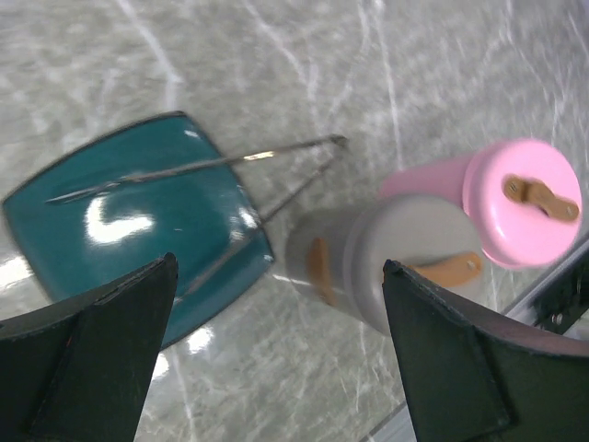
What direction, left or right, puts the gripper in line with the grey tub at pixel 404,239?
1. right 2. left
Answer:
1.
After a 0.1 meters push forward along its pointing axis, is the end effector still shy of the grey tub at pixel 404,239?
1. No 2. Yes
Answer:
1.
